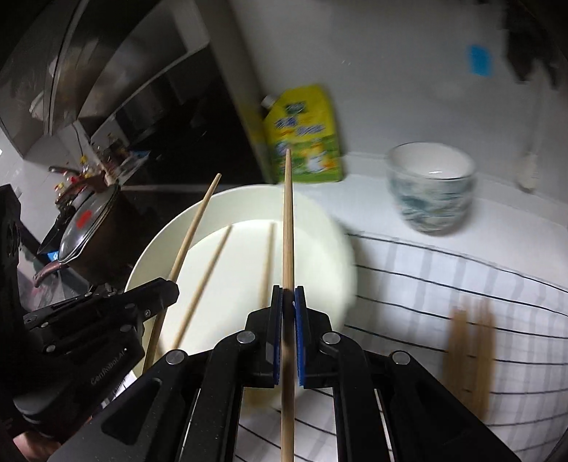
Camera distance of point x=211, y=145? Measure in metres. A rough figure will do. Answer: Around 0.39 m.
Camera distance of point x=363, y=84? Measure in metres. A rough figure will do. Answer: Around 0.27 m.
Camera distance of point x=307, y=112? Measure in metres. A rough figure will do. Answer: Around 0.34 m.
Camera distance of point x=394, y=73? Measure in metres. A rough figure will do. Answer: Around 0.23 m.
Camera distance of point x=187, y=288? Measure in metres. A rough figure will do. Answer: Around 0.29 m.
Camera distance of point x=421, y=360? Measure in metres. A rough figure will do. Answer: Around 0.17 m.
